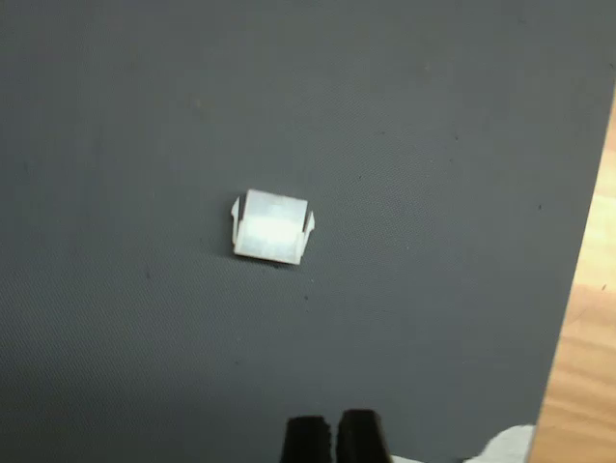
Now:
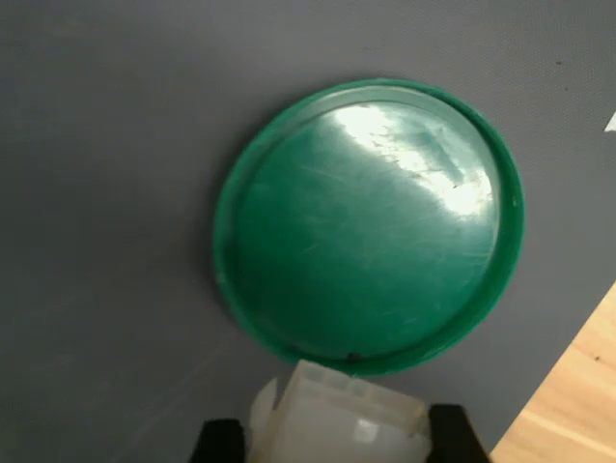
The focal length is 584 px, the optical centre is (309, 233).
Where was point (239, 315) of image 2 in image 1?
out of view
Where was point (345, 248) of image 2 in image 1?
out of view
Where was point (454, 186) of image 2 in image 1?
out of view
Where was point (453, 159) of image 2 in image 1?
out of view
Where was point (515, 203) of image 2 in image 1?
out of view
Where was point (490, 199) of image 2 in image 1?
out of view
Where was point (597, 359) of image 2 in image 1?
out of view
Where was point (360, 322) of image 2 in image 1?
out of view
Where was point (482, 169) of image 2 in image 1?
out of view
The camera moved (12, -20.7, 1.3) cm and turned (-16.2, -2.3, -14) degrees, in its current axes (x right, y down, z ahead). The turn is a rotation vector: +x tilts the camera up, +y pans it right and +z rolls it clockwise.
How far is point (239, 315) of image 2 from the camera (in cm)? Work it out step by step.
Match in image 1: out of view, so can't triangulate
Depth by eye ≈ 16.9 cm
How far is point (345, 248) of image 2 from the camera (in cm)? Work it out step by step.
Match in image 1: out of view, so can't triangulate
Depth by eye ≈ 17.0 cm
